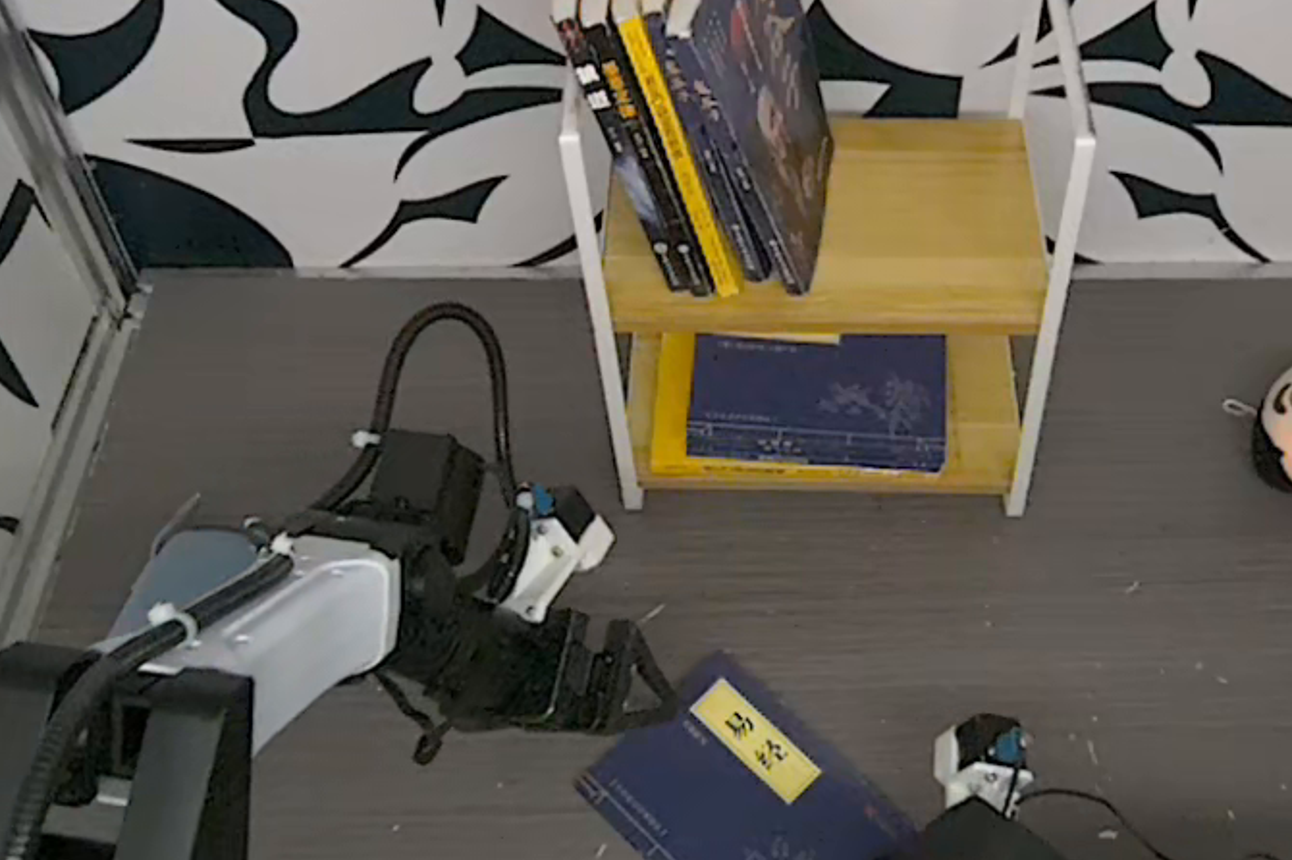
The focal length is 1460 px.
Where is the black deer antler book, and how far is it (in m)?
(656, 168), 0.859 m
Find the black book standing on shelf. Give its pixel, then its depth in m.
(581, 41), 0.798 m
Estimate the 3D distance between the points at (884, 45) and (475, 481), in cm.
50.9
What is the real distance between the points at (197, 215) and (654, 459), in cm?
47.4
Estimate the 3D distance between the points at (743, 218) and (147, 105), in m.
0.547
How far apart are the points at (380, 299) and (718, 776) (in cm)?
55.0
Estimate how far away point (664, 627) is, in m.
1.027
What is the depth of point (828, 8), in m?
1.098
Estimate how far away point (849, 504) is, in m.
1.081
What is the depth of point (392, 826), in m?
0.927
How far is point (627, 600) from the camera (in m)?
1.073
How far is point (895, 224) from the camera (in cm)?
99.1
